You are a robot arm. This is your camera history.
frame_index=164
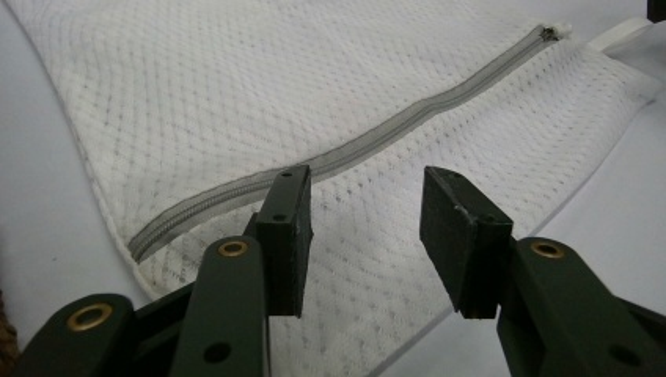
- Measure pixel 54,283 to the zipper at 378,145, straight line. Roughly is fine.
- 13 centimeters
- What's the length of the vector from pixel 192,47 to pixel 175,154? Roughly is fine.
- 8 centimeters
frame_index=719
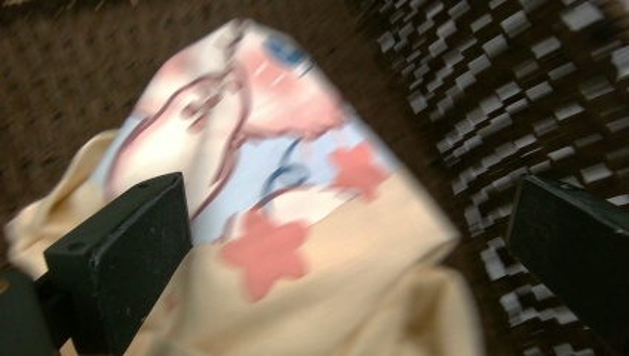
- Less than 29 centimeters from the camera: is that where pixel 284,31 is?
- Yep
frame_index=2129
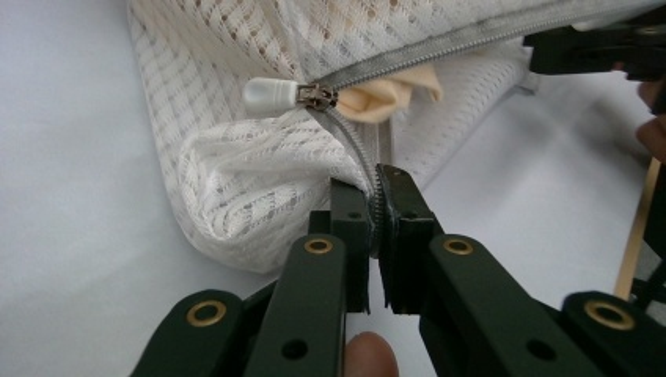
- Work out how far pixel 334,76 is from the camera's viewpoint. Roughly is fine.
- 13 centimeters
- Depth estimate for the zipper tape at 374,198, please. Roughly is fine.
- 9 centimeters
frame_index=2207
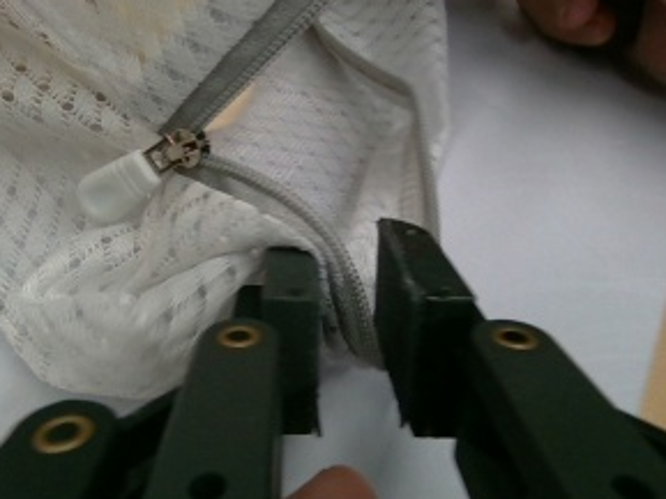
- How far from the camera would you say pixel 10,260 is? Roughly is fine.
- 11 centimeters
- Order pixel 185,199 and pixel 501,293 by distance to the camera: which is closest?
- Pixel 185,199
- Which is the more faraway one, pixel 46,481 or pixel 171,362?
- Pixel 171,362
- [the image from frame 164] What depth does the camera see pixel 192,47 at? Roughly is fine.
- 19 centimeters
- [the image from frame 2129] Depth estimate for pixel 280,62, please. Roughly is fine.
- 13 centimeters
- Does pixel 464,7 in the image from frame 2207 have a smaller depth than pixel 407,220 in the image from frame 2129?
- Nope
